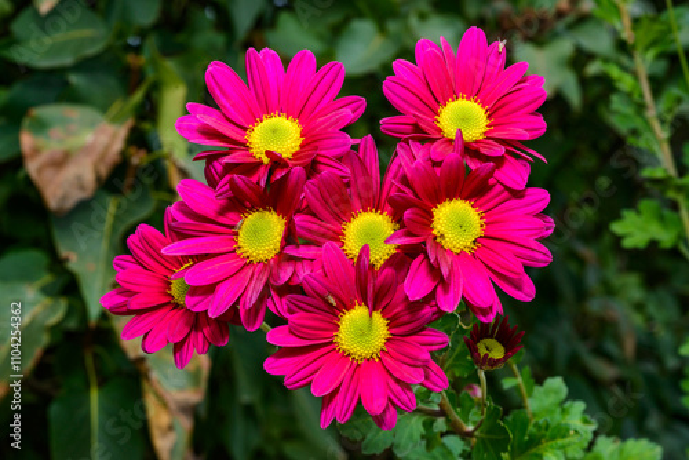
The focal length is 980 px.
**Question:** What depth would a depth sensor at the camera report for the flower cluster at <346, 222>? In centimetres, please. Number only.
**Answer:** 28.3

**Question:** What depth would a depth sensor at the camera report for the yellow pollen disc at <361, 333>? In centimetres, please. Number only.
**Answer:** 27.7

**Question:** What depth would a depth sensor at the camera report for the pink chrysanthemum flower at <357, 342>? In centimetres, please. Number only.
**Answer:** 27.7

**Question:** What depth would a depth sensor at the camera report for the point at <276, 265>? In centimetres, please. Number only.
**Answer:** 28.0

